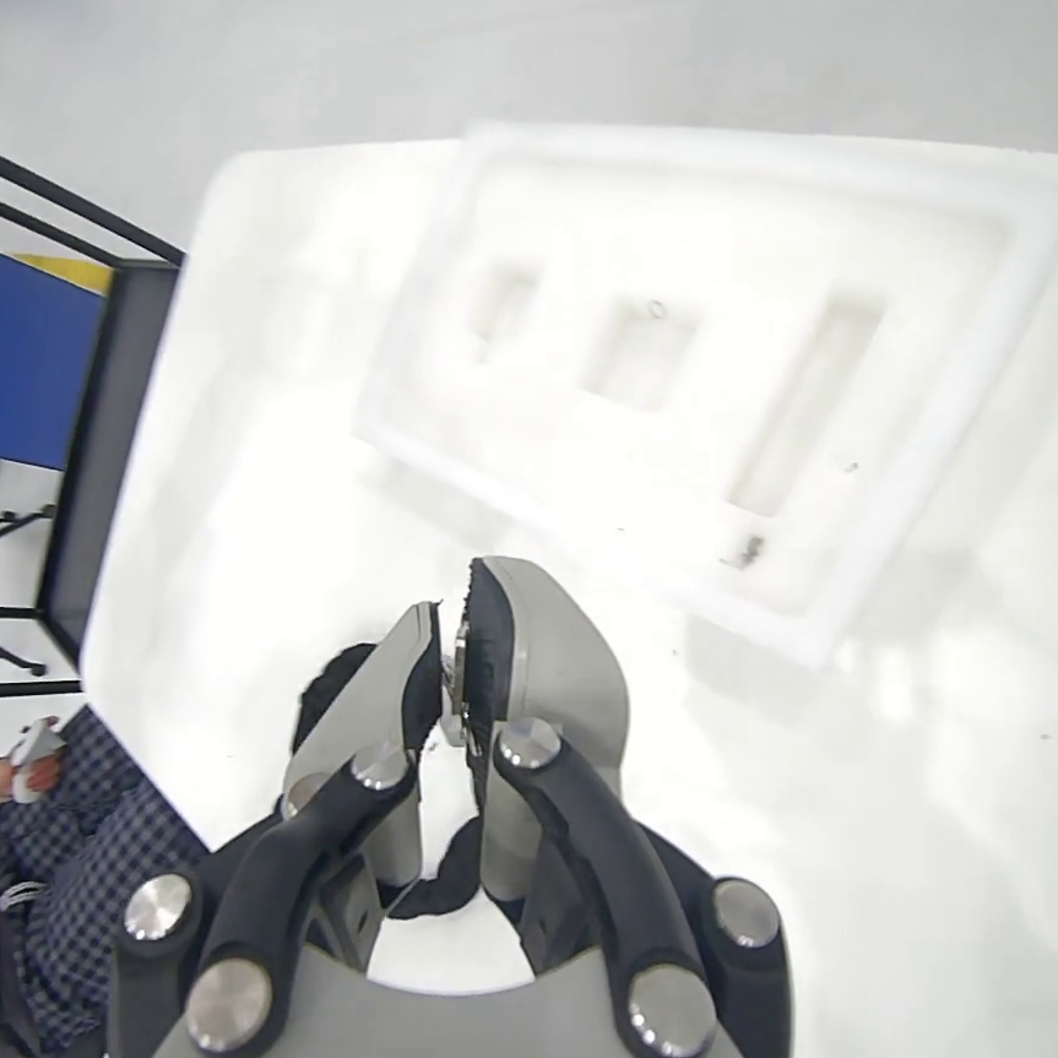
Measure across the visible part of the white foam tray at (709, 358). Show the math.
Actual size ≈ 21.2 cm
Opposite edges: (594, 560), (790, 138)
Size in pixels = sqrt((790 - 594)^2 + (560 - 138)^2) = 465 px
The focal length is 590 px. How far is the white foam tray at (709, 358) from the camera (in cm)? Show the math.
Distance = focal length * actual size / size in pixels = 590 * 21.2 / 465 = 26.9 cm
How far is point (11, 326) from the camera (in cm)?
165.5
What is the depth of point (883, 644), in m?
0.253
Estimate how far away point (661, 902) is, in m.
0.067
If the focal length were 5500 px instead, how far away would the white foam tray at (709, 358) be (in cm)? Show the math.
Distance = focal length * actual size / size in pixels = 5500 * 21.2 / 465 = 250.8 cm
